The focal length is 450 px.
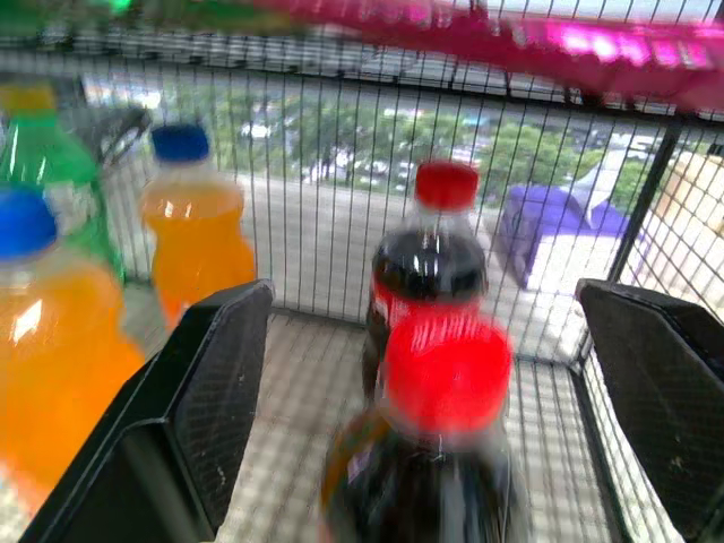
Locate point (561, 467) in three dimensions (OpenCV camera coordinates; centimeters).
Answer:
(12.3, 11.9, 26.5)

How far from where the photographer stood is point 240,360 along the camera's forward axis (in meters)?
0.080

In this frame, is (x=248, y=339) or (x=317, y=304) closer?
(x=248, y=339)

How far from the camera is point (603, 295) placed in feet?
0.305

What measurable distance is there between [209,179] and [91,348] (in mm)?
116

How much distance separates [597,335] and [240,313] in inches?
2.97

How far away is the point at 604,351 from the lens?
93 mm

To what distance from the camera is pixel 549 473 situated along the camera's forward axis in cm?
26.1

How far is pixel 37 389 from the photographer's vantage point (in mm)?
157

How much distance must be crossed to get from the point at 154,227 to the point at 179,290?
39 mm

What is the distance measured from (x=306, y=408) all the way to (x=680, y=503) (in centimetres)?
23.8

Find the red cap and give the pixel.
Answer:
(446, 369)

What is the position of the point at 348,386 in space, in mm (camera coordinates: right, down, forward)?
(-5, 80, 304)

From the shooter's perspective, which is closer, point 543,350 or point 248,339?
point 248,339

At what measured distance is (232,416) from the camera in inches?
2.98

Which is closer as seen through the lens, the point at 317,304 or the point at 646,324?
the point at 646,324

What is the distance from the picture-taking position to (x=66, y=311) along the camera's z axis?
158 millimetres

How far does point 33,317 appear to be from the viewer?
0.153 m
